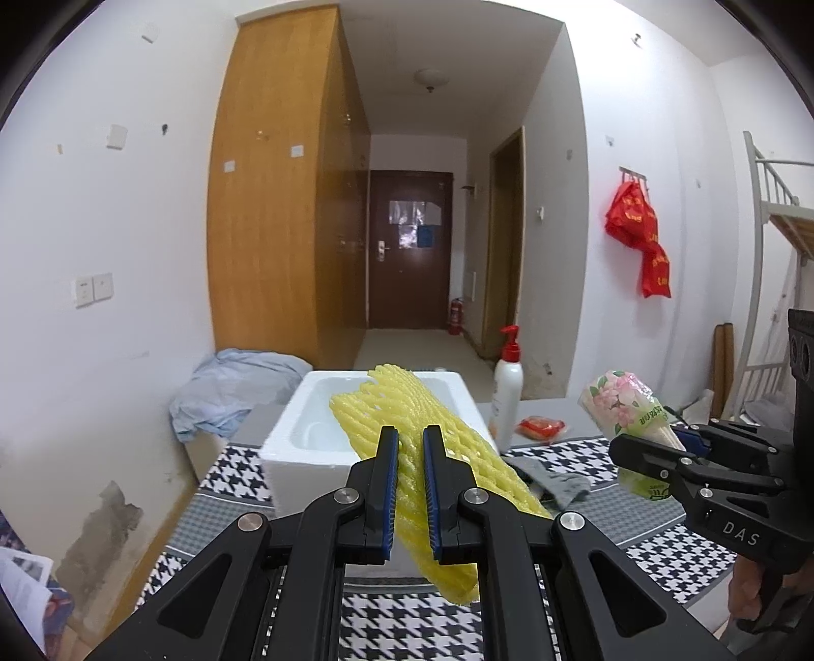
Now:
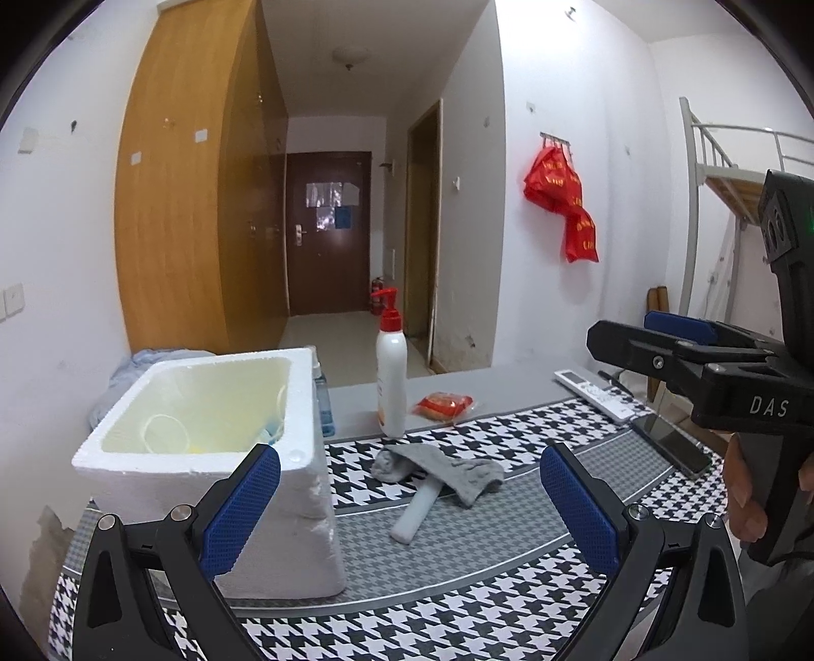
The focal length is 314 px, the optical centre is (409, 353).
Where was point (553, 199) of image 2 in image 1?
[632, 235]
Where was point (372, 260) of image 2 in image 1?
[452, 280]
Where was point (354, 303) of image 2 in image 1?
[433, 321]
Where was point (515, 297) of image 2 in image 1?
[593, 329]
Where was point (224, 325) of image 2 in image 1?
[315, 333]
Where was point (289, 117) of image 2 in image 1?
[371, 134]
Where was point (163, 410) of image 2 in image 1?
[320, 414]
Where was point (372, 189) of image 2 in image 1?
[453, 210]
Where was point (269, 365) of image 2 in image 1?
[429, 384]
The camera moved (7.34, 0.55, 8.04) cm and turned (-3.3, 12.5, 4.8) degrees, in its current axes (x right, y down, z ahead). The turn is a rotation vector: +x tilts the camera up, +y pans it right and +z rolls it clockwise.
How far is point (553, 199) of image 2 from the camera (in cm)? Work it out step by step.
Same point in image 1: (632, 235)
Lens distortion: too large to triangulate
Depth by eye ≈ 123.8 cm
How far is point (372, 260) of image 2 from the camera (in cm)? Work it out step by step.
Same point in image 1: (452, 280)
Lens distortion: small
Without the rotation = (452, 280) rotated by (3.3, -12.5, -4.8) degrees = (376, 260)
Parallax in x = 376 − 372 = 4 px, too small to triangulate
Depth by eye ≈ 378.2 cm
